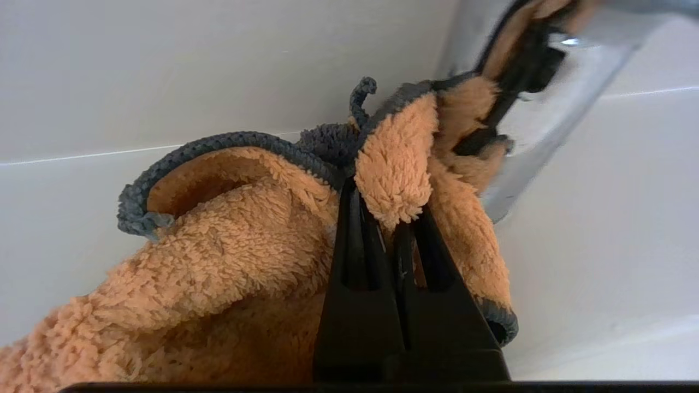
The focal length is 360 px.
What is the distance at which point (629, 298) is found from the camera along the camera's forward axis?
21.7 cm

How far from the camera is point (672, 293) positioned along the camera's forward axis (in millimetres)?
218

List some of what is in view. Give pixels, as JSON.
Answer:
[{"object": "fluffy orange towel", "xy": [234, 240]}]

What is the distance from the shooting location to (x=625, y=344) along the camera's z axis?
0.22 meters

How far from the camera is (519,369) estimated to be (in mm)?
211

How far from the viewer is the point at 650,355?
21.5cm

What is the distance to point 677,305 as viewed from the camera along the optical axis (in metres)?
0.22

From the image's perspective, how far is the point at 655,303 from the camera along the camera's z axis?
21.8cm
